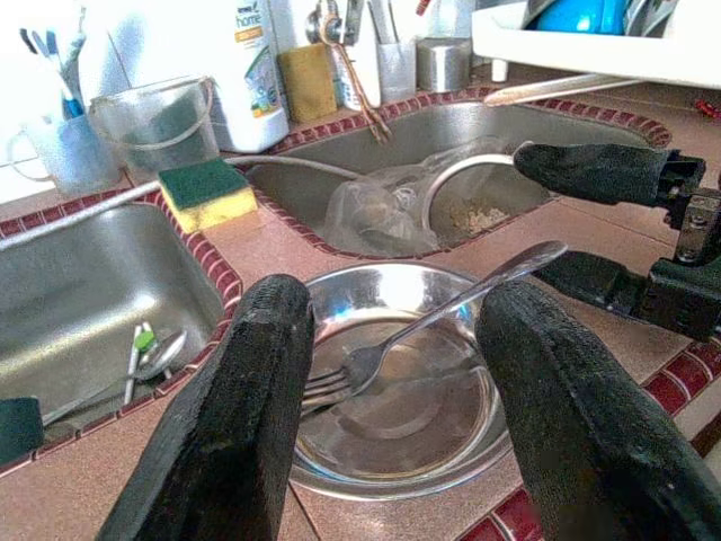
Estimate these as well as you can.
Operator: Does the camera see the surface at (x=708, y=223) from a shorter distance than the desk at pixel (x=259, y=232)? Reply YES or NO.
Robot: YES
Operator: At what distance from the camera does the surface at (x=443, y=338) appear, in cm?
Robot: 24.5 centimetres
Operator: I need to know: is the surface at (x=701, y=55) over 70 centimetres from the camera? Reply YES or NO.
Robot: NO
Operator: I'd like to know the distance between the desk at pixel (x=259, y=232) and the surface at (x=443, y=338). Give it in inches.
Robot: 7.7 inches
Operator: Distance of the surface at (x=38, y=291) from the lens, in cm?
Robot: 47.3 centimetres
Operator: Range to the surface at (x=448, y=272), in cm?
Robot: 25.7 centimetres
